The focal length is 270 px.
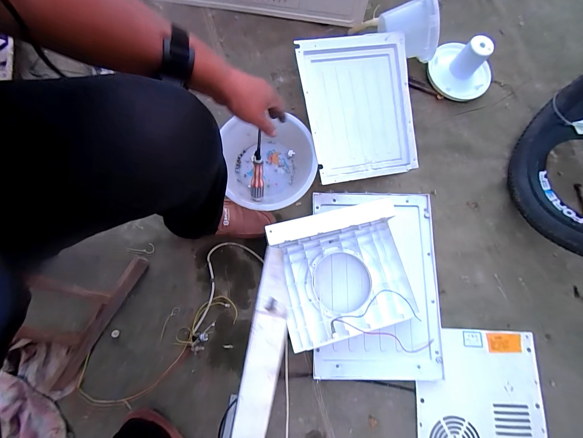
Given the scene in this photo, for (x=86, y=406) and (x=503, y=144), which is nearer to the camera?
(x=86, y=406)

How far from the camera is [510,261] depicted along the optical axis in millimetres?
698

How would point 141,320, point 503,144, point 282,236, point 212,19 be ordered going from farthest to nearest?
point 212,19 > point 503,144 > point 141,320 > point 282,236

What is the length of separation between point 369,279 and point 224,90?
49.3cm

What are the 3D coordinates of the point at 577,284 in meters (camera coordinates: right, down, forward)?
(0.711, 0.163, 0.683)

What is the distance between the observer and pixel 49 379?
600 mm

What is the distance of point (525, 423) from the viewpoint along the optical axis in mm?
614

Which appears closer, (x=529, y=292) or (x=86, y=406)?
(x=86, y=406)

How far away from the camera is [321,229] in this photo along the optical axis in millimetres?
592

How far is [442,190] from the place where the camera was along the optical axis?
0.729 metres

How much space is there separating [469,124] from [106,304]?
3.380ft

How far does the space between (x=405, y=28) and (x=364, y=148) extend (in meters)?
0.329

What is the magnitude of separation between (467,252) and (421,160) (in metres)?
0.265

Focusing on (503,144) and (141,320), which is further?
(503,144)

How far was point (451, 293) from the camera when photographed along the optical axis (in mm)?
677

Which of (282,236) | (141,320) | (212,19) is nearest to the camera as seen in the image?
(282,236)

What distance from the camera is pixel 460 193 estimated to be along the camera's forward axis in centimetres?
73.0

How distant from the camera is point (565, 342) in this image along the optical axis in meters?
0.661

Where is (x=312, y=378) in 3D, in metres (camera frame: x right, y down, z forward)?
(0.048, 0.371, 0.638)

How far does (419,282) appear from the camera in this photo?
662 millimetres

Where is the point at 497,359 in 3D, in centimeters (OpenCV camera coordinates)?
(48.0, 32.8, 64.2)

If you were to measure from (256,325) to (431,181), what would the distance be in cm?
68.7

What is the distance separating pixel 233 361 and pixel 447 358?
0.500 metres
